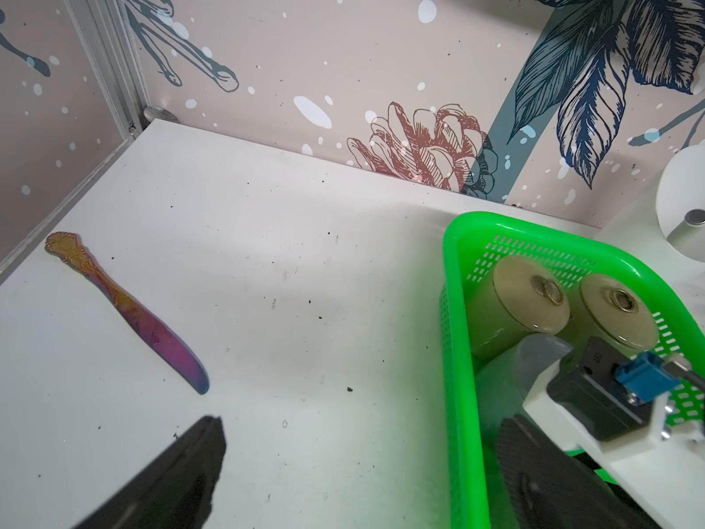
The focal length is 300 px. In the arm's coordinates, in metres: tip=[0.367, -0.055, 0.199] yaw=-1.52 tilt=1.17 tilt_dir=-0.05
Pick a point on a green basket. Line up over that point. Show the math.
Green basket: pixel (484, 237)
Going straight down, the gripper lands at: (310, 481)
Gap right in the picture: about 0.157 m
Gap up in the picture: about 0.197 m
Picture right, in the arm's axes = (cos(yaw), sin(yaw)) = (cos(-1.52), sin(-1.52)) = (0.051, -0.999)
Picture up, in the arm's axes = (-sin(yaw), cos(yaw)) = (0.999, 0.051)
Move = gap right * picture right + gap up * picture up = 0.157 * (0.051, -0.999) + 0.197 * (0.999, 0.051) = (0.205, -0.147) m
Goal = tip + move = (0.367, -0.055) + (0.205, -0.147) = (0.572, -0.202) m
Distance to move = sqrt(0.205^2 + (-0.147)^2) = 0.252 m
Lined up already (within 0.02 m)? 0.252 >= 0.02, so no
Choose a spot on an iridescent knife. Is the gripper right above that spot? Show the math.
Iridescent knife: pixel (64, 245)
Going straight down, the gripper lands at: (310, 481)
Gap right in the picture: about -0.267 m
Gap up in the picture: about 0.180 m
Picture right, in the arm's axes = (cos(yaw), sin(yaw)) = (cos(-1.52), sin(-1.52)) = (0.051, -0.999)
Picture up, in the arm's axes = (-sin(yaw), cos(yaw)) = (0.999, 0.051)
Move = gap right * picture right + gap up * picture up = -0.267 * (0.051, -0.999) + 0.180 * (0.999, 0.051) = (0.166, 0.276) m
Goal = tip + move = (0.367, -0.055) + (0.166, 0.276) = (0.533, 0.221) m
Distance to move = sqrt(0.166^2 + 0.276^2) = 0.322 m
Lined up (within 0.02 m)? 0.322 >= 0.02, so no
